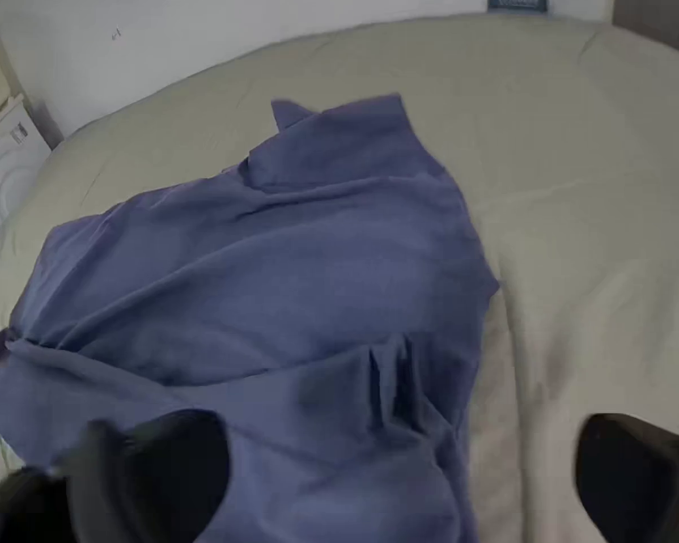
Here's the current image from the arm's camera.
Taking depth into account, what's the distance between pixel (182, 131) and pixel (398, 281)? In cm, please. -> 49.0
Camera-to-pixel (377, 456) range? In cm, please. -> 17.0
In this picture, how far from the camera is pixel (401, 160)? In cm, please. -> 24.9
I need to know which of pixel (398, 281) and pixel (436, 420) is farther from the camera. -> pixel (398, 281)
